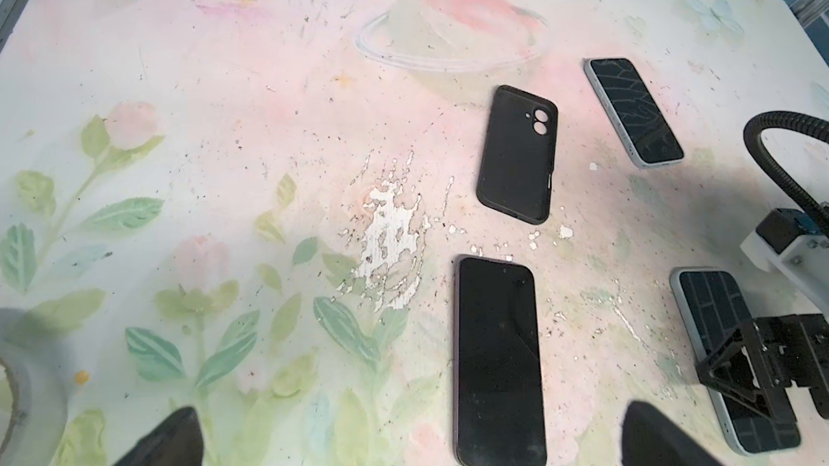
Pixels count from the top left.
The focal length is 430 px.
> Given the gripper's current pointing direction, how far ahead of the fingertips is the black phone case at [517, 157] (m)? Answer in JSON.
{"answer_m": 0.344}
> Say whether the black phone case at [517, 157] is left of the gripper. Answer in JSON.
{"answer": false}
